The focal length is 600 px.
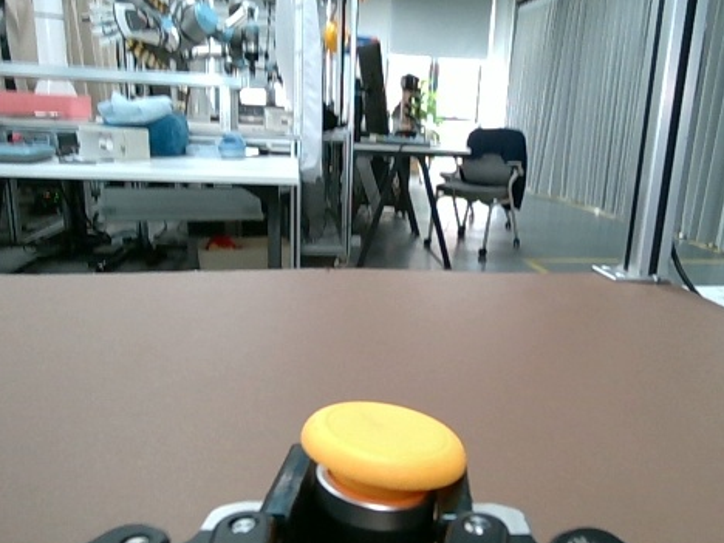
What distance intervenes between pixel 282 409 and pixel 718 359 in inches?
12.02

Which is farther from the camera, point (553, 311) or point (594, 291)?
point (594, 291)

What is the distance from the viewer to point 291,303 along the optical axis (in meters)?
0.493

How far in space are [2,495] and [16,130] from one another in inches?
80.79

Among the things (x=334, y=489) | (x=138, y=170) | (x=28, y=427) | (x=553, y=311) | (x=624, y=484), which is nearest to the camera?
(x=334, y=489)

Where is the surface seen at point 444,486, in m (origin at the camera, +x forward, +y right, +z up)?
(0.128, 0.018, -0.047)

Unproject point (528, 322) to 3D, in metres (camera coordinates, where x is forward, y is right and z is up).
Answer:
(0.467, 0.132, -0.041)

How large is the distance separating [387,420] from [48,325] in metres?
0.369

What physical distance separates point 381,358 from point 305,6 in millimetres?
2008

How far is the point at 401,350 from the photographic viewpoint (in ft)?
1.326

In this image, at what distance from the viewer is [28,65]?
225.0cm

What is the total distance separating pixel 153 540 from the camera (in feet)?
0.376

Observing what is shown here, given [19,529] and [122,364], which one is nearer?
[19,529]

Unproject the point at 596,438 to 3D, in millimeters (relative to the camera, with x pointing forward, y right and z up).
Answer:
(298, 121, -86)

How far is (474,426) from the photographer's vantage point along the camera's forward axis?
12.16 inches

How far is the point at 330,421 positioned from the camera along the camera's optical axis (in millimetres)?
137

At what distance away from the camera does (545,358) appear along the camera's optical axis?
39.9 cm

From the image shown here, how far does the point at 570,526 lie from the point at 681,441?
4.13 inches

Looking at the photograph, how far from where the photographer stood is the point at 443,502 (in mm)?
129

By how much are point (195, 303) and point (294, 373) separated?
15.5 cm

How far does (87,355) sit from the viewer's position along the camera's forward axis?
38.5cm

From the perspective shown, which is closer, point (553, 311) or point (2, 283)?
point (553, 311)

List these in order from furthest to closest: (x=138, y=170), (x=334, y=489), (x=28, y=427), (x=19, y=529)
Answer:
(x=138, y=170)
(x=28, y=427)
(x=19, y=529)
(x=334, y=489)
